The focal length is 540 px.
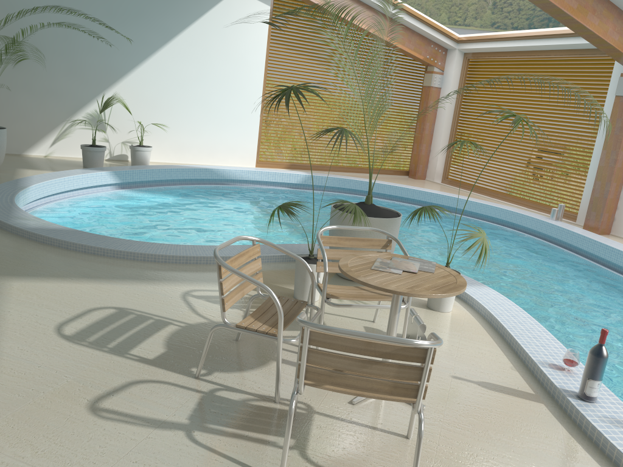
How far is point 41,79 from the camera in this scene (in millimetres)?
9423

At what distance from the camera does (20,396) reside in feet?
8.69

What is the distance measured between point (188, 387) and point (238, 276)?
2.24 feet

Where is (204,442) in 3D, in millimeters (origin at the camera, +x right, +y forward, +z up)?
(-488, 2467, -958)

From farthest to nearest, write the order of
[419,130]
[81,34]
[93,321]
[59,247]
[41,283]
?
[419,130]
[81,34]
[59,247]
[41,283]
[93,321]

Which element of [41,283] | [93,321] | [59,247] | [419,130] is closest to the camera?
[93,321]

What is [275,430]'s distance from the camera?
2624 millimetres

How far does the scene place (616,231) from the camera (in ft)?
28.8

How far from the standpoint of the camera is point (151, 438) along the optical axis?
2.45 metres

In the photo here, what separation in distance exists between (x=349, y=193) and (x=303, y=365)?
9276mm

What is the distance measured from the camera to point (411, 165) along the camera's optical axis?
13202 mm

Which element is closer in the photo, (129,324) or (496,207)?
(129,324)

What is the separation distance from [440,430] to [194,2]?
31.3 ft

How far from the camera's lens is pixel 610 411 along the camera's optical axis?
9.95ft

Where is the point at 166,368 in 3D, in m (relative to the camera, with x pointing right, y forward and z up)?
(-0.83, 3.07, -0.77)

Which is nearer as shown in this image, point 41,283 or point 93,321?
point 93,321

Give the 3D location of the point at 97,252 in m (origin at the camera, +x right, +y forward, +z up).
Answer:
(-1.92, 4.83, -0.17)

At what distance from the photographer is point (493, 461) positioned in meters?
2.59

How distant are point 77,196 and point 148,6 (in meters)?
4.01

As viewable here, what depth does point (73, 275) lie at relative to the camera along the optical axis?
14.1ft

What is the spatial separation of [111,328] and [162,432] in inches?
46.4

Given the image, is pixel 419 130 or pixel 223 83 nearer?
pixel 223 83

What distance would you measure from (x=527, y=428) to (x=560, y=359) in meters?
0.92
